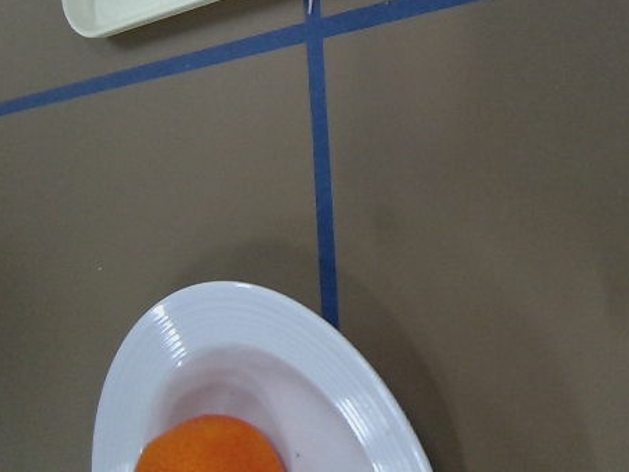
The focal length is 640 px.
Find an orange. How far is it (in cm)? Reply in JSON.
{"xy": [213, 453], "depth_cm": 28.5}
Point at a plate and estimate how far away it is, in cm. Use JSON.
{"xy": [231, 348], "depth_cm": 30.4}
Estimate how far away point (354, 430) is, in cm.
25.9
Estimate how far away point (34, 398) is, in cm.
44.6
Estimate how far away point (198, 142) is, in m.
0.358
